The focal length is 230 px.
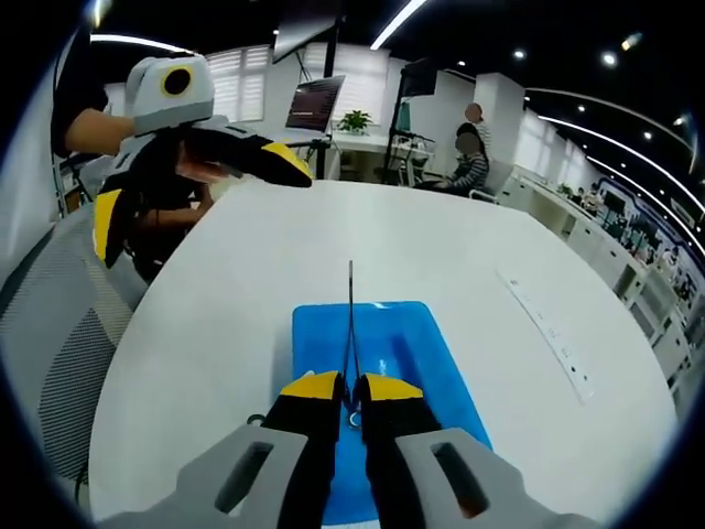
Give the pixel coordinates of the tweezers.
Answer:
(350,314)

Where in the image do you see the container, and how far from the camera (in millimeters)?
(391, 331), 225 millimeters

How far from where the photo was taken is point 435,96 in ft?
10.712

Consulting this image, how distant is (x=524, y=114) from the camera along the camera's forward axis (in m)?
2.998

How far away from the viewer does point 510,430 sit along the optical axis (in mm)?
149

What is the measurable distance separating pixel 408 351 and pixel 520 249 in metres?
0.480

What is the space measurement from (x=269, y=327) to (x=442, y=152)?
185.24 inches

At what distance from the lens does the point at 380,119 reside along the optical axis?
3.608 metres

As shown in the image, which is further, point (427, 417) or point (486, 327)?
point (486, 327)

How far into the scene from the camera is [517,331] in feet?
0.862

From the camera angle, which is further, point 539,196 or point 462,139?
point 539,196

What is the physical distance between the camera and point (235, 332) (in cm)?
21.7

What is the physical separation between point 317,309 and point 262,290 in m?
0.115

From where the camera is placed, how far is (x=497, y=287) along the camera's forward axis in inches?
13.50

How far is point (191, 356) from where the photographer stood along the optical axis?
179 millimetres

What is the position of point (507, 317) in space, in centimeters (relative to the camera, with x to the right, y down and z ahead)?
(22.5, 7.1, 28.3)

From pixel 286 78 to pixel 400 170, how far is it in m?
2.973

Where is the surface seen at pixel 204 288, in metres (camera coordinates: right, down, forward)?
(-0.194, 0.025, 0.257)

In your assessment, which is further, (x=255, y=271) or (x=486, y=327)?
(x=255, y=271)
